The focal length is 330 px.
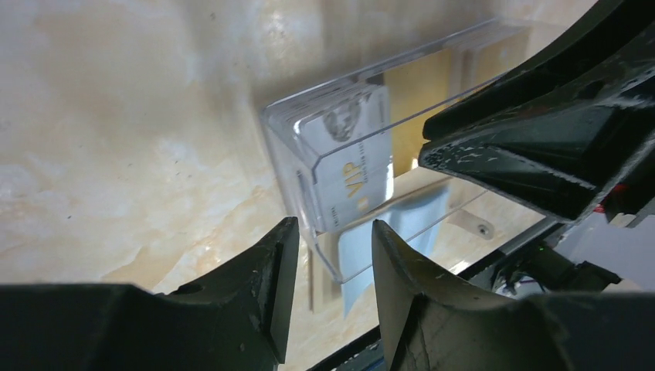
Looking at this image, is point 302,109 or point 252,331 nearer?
point 252,331

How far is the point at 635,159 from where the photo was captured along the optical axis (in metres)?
0.13

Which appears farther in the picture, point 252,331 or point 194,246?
point 194,246

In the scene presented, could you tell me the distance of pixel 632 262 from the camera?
74.3 cm

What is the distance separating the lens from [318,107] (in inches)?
6.76

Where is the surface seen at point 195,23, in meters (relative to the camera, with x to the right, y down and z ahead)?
(-0.059, -0.070, 0.143)

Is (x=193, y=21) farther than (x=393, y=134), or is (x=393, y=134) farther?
(x=393, y=134)

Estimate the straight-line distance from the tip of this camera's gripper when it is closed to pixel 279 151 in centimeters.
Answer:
7.3

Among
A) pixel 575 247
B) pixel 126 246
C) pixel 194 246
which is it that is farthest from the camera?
pixel 575 247

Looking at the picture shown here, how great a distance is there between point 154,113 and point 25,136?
0.157 feet

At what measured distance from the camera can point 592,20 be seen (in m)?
0.14

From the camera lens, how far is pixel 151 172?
6.58 inches

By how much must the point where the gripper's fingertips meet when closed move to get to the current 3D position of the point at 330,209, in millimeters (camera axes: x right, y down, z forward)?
(-2, -4, 63)

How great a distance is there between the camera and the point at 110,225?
0.556 feet

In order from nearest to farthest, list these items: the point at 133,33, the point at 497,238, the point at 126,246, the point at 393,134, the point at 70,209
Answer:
the point at 133,33
the point at 70,209
the point at 126,246
the point at 393,134
the point at 497,238

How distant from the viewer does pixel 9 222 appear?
14.5 centimetres

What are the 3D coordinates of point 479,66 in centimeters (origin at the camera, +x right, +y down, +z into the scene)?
(9.9, -8.0, 22.4)

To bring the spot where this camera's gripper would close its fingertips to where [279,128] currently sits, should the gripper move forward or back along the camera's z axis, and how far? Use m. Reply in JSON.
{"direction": "forward", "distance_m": 0.037}

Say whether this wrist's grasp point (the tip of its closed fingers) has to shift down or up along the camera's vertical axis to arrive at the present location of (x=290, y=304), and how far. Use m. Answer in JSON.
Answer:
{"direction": "down", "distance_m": 0.024}

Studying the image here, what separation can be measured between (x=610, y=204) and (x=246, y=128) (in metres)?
0.18

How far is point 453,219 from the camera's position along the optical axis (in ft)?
1.19

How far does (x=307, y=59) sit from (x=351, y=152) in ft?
0.19

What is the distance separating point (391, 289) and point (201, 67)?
129 mm

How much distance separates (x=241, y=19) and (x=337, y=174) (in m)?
0.09

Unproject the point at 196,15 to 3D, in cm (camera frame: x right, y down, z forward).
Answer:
(-5.9, -7.3, 14.2)

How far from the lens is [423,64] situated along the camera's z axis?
0.727 ft

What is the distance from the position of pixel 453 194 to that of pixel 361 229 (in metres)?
0.12
